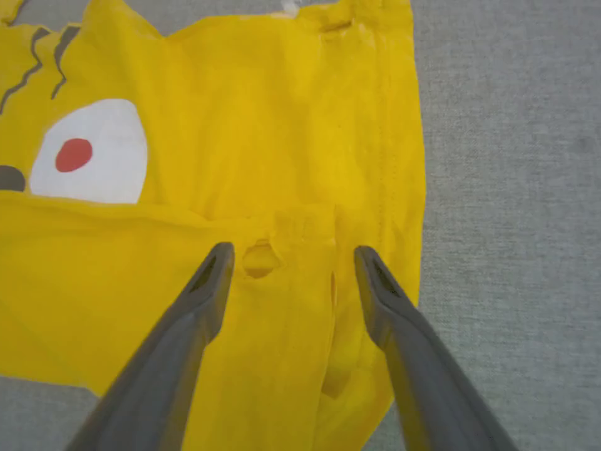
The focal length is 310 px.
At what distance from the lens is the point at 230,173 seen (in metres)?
0.140

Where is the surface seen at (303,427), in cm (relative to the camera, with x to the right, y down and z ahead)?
(0.1, 7.0, 10.7)

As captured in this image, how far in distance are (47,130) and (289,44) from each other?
14.6cm

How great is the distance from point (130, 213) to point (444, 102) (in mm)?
150

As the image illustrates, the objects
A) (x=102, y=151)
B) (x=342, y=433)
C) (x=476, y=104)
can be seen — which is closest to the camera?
(x=342, y=433)

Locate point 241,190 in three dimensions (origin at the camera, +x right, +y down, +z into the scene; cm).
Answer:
(-2.7, -1.6, 13.8)

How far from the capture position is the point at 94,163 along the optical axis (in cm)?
15.5

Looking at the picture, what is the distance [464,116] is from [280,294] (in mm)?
108

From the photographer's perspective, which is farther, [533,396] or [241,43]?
[241,43]

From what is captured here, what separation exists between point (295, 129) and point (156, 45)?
0.092 meters

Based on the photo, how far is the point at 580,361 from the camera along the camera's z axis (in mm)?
110

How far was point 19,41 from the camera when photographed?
0.188 meters

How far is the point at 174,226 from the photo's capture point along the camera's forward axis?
13.2 centimetres

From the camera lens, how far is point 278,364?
4.46 inches

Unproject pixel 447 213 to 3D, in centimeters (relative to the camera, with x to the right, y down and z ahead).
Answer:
(5.8, -0.5, 12.6)

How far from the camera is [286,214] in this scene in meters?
0.126

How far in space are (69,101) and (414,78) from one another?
0.619 feet

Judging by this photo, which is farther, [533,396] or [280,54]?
[280,54]

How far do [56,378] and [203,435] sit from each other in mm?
81

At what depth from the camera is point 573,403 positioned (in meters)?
0.108

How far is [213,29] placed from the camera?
15.4 centimetres

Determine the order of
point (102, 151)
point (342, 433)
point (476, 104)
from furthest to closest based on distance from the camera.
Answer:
point (102, 151) → point (476, 104) → point (342, 433)

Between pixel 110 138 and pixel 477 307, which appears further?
pixel 110 138
